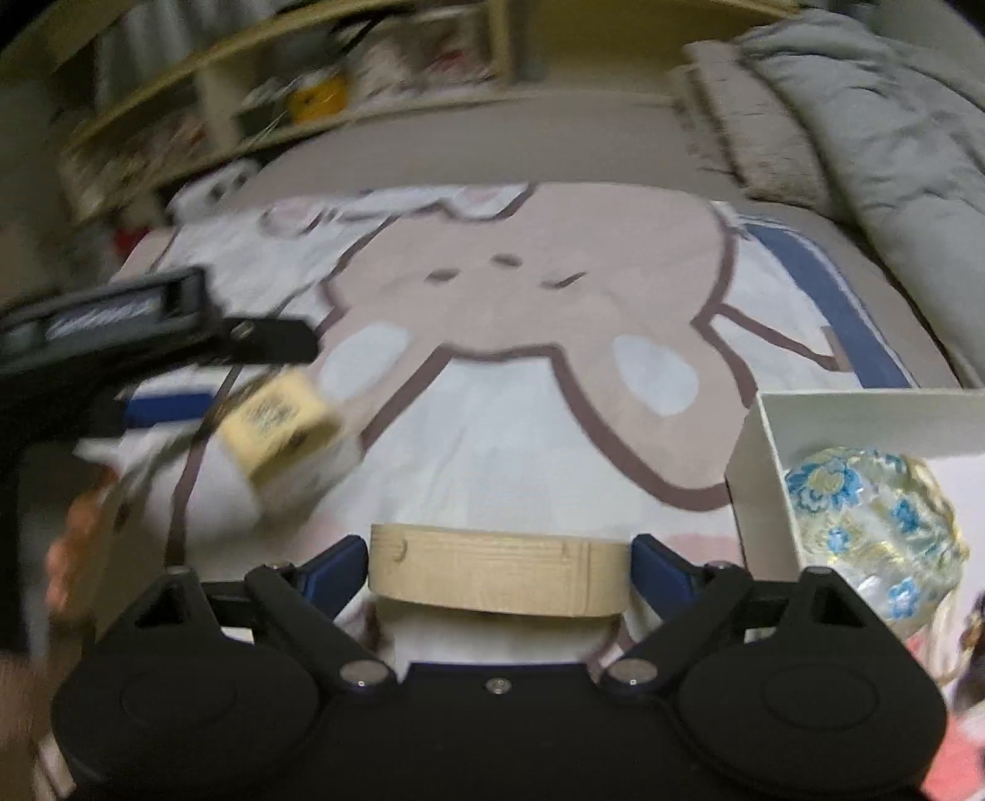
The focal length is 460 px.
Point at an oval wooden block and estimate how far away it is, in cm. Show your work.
Location: (484, 571)
Endpoints: (496, 612), (502, 532)
Span in pixels = sqrt((502 - 496)^2 + (612 - 532)^2) = 80 px
True span ≈ 2.2 cm
Depth = focal length * true span / span in pixels = 460 * 2.2 / 80 = 12.7 cm
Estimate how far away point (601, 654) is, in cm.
15.0
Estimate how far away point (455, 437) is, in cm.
21.7
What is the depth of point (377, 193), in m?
0.423
